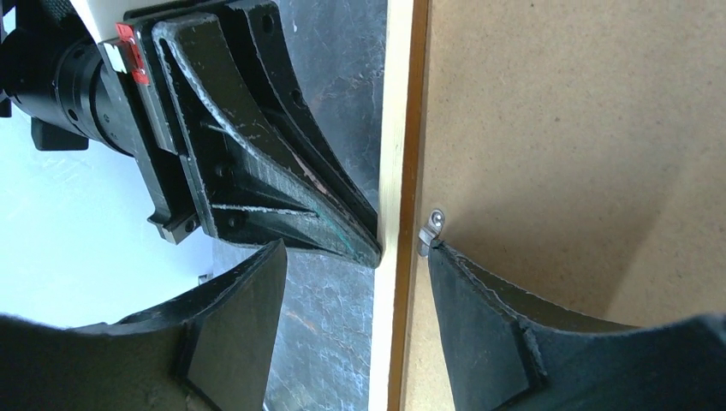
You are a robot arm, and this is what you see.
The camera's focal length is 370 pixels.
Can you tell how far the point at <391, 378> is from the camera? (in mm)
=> 182
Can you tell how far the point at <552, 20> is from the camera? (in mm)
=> 106
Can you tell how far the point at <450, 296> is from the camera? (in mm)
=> 114
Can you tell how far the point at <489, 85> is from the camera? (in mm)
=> 124
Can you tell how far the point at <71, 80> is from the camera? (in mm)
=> 168
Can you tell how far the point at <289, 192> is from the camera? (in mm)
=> 160
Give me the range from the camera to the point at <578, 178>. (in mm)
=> 106
